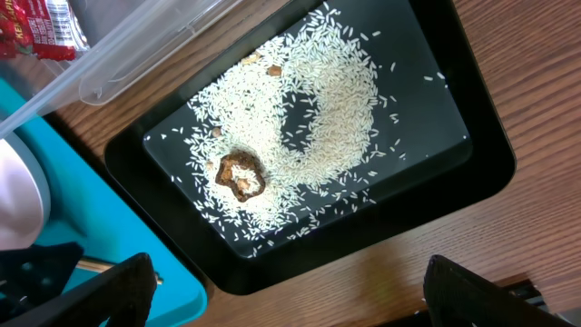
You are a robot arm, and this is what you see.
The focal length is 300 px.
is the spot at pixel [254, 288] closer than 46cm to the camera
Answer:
Yes
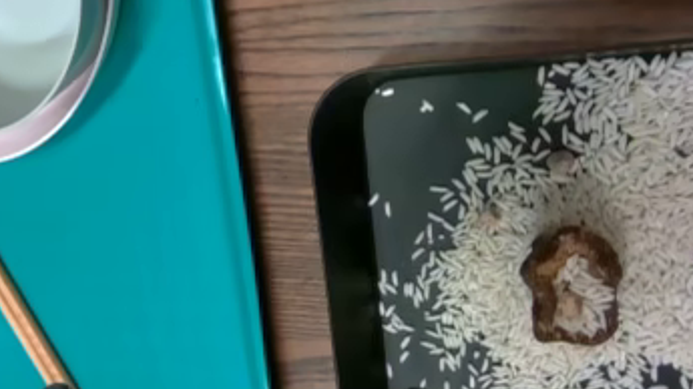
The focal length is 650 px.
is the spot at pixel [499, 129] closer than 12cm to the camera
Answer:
No
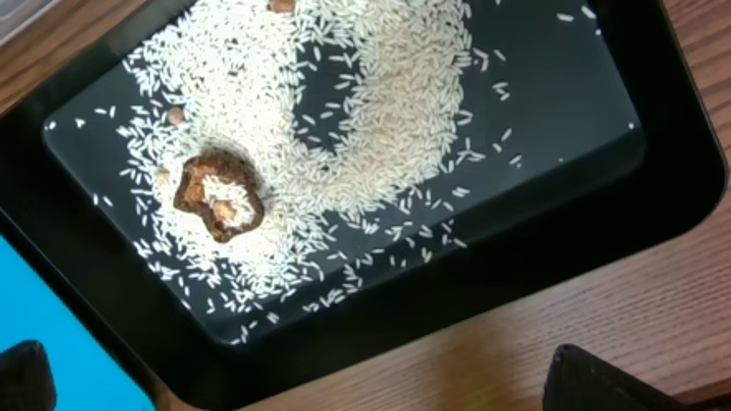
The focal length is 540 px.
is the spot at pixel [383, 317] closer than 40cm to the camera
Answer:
Yes
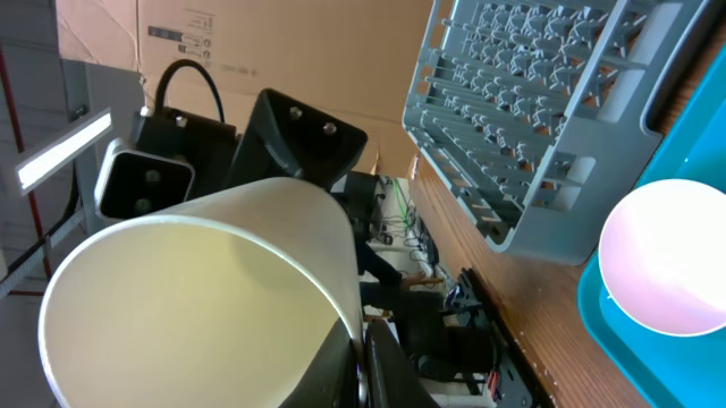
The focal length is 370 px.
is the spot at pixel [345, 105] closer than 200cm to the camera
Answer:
Yes
